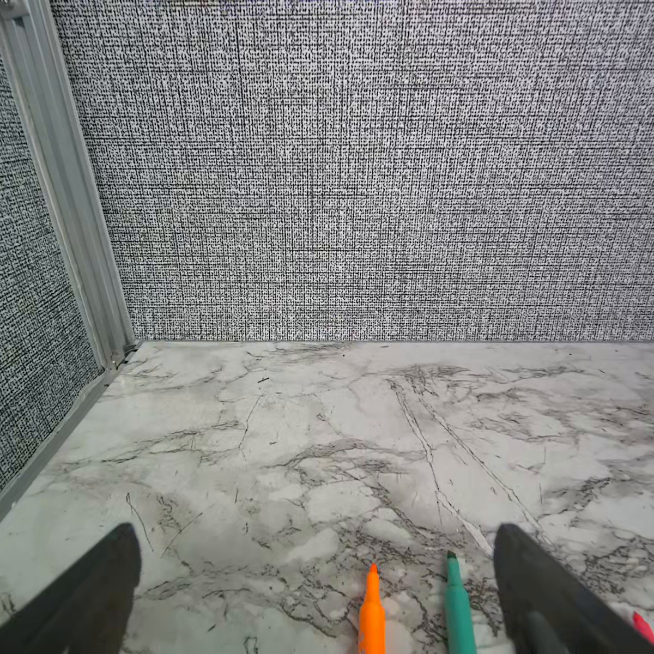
Prompt: What distance is the orange pen @ (x=370, y=611) from the robot's fingertips in centimeters?
Response: 16.6

